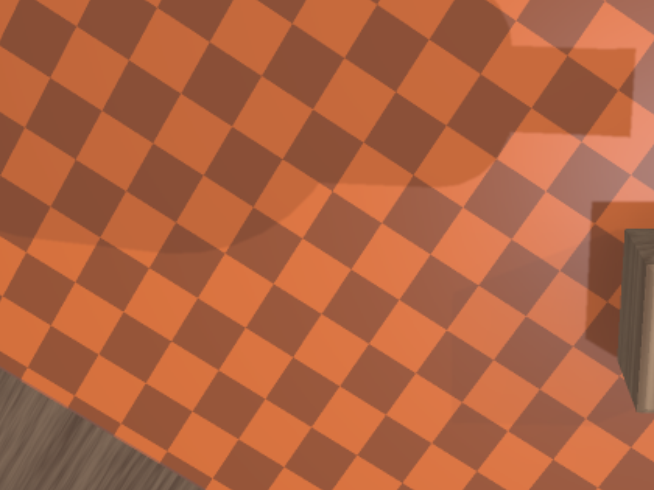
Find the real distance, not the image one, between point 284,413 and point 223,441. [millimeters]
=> 18 millimeters
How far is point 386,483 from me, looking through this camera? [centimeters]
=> 24.8 centimeters
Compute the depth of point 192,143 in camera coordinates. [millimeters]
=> 232 millimeters
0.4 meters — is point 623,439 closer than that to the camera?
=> yes
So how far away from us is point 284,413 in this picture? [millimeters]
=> 247 millimeters
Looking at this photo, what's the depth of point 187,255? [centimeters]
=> 24.0 centimeters
